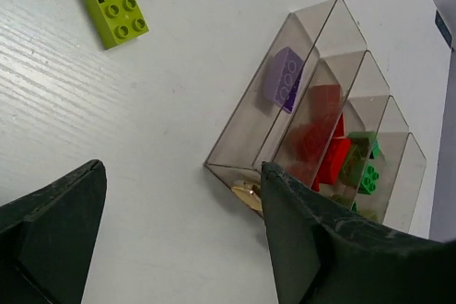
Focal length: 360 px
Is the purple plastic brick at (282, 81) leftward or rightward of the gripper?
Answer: right
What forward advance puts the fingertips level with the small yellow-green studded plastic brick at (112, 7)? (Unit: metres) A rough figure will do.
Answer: ~0.15 metres
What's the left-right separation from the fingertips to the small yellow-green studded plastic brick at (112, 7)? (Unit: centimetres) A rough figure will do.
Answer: 6 centimetres to the left
